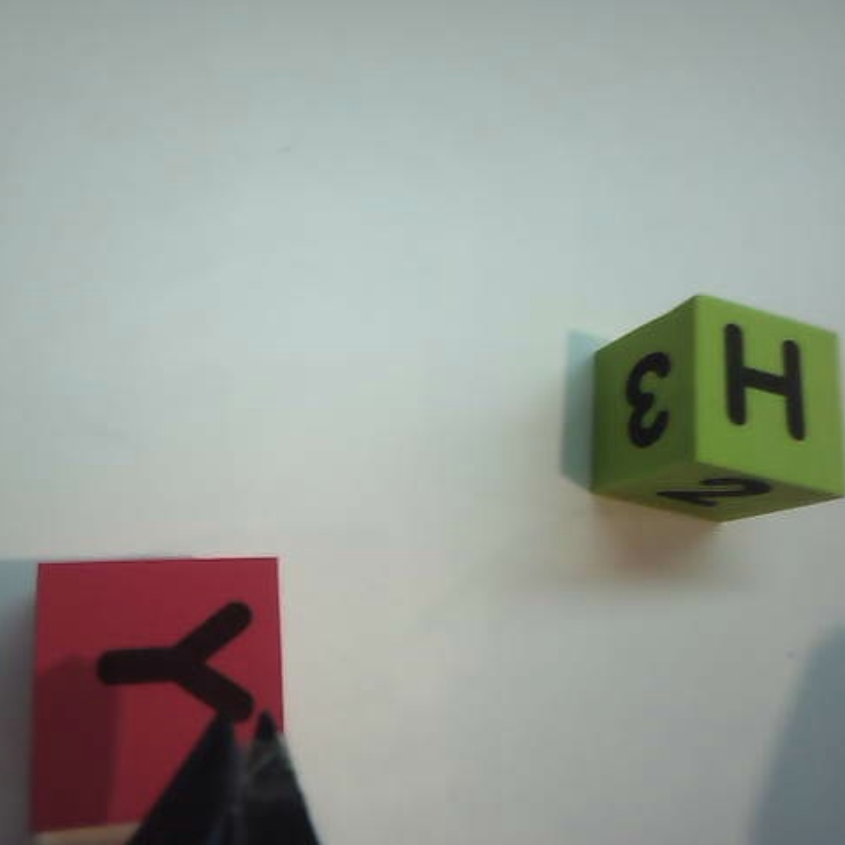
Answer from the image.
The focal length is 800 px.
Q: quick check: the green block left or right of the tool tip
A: Relative to my fingers, the green block is on my right.
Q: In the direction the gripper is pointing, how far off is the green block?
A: The along-axis distance from the fingertips to the green block works out to 5.2 inches.
